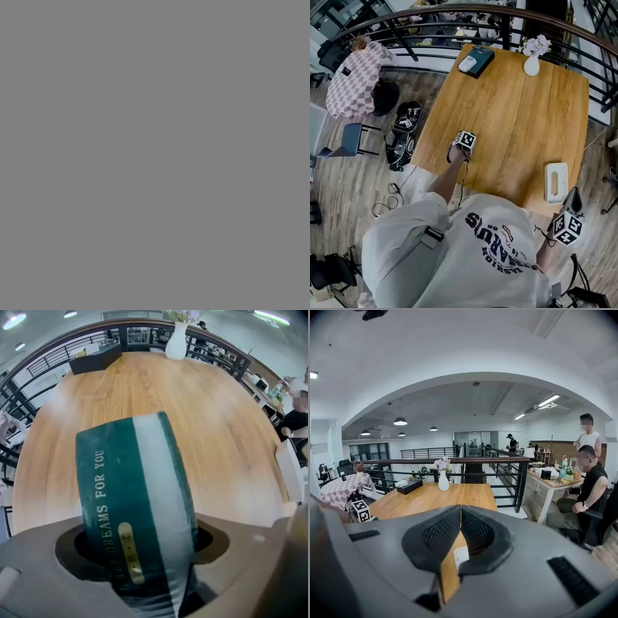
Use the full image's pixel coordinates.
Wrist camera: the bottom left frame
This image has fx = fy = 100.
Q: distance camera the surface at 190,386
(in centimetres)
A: 24.5 cm
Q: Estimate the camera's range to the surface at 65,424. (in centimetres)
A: 15.1 cm
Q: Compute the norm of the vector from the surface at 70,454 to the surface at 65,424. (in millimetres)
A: 85 mm
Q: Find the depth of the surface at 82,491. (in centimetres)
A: 7.3 cm
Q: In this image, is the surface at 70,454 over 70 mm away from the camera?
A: yes
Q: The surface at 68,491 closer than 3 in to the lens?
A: no
